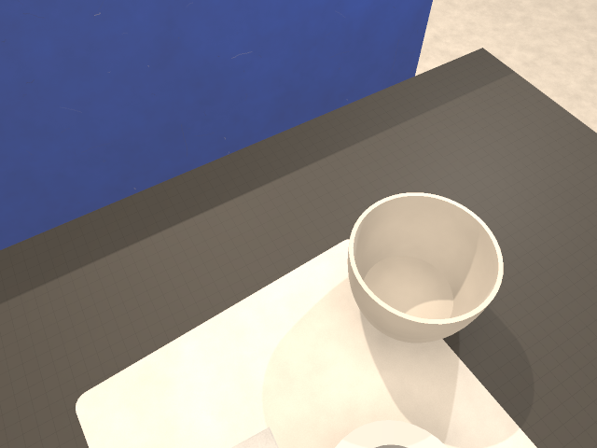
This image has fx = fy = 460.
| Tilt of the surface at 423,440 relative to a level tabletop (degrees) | 0 |
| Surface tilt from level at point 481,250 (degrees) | 86 |
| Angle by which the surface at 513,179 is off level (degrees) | 0 |
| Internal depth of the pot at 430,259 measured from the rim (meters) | 0.079 |
